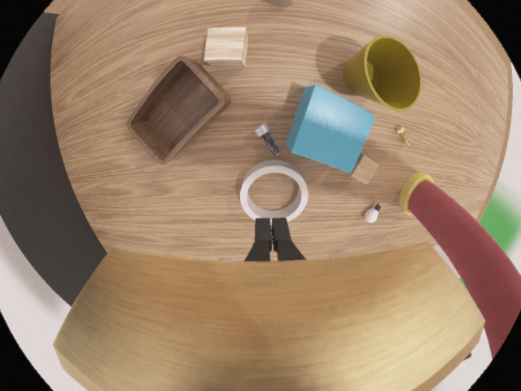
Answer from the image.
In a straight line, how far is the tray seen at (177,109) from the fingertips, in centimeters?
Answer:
19.9
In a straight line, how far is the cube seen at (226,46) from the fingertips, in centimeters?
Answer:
17.5
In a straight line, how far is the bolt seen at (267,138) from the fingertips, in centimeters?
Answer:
13.7
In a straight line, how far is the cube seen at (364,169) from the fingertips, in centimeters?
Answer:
17.6
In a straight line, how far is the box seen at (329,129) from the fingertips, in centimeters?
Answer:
13.0
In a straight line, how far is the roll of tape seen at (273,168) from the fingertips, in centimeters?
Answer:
12.7
